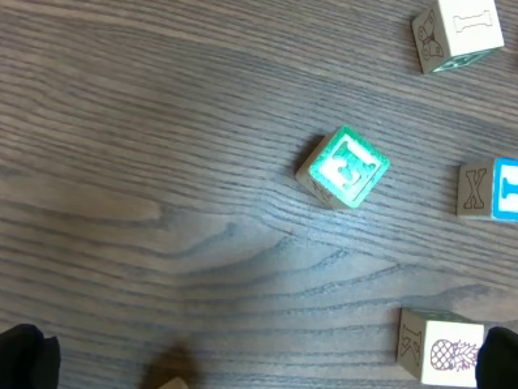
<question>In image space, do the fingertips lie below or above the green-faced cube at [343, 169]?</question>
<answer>below</answer>
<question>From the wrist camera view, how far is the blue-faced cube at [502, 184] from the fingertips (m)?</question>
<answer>0.175</answer>
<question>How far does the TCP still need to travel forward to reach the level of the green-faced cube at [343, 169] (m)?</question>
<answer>0.117</answer>
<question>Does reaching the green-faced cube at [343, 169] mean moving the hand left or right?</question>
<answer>right</answer>
